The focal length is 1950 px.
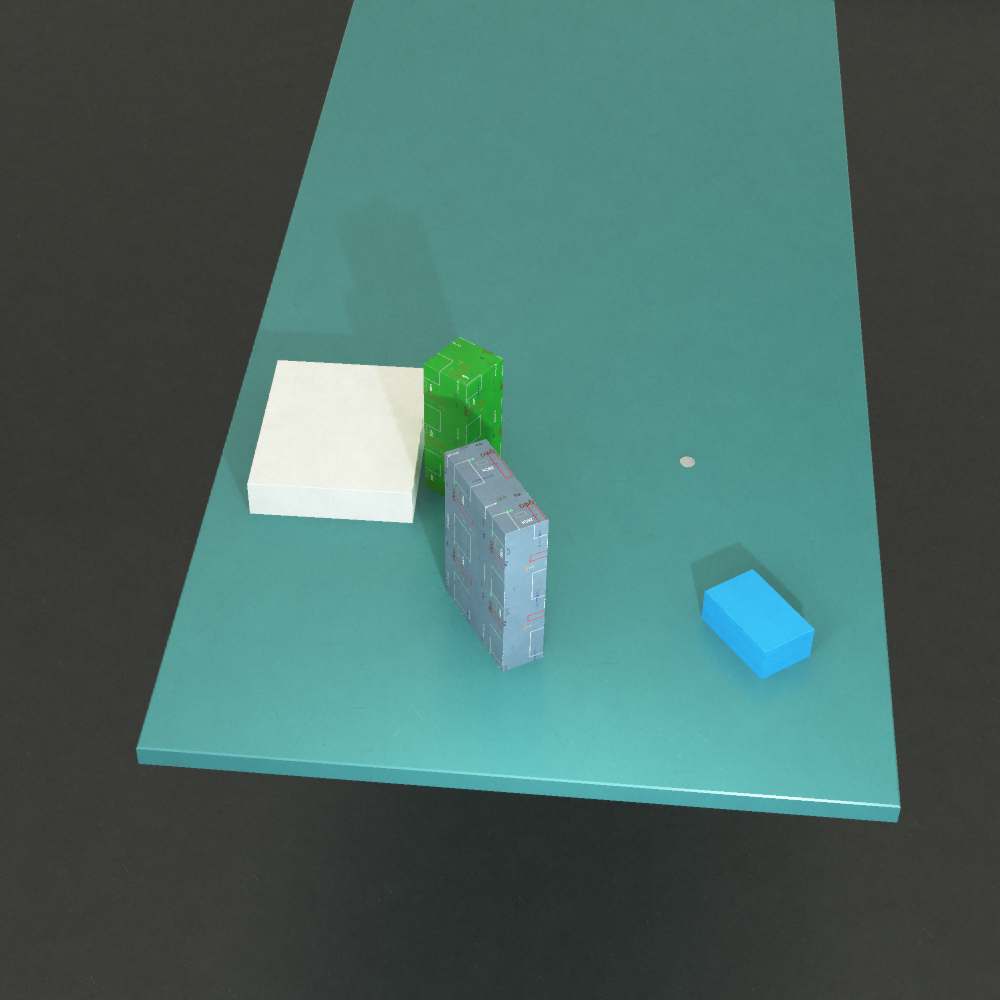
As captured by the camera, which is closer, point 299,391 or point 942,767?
point 299,391

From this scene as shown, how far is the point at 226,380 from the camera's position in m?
4.160

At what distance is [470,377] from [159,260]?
7.378 ft

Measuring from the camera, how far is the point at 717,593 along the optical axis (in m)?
2.346

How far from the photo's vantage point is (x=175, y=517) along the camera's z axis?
3.843 metres

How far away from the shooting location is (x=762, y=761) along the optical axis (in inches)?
87.26

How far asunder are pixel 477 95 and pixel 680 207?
1.495 ft

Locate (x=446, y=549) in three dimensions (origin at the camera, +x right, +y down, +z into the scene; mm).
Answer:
(-65, 60, 2361)

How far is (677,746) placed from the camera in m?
2.231

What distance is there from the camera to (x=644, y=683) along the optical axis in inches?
90.61

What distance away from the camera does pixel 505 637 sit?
227.2 cm

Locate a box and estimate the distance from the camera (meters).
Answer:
(757, 624), 2.308 meters

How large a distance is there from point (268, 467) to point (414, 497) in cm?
19.1

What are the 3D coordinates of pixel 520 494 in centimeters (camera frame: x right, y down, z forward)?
(2.3, -0.6, 220.7)

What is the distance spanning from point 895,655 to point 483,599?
1.515 meters

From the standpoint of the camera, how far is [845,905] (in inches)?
125.42

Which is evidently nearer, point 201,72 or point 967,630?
point 967,630

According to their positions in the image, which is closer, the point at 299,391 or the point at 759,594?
the point at 759,594
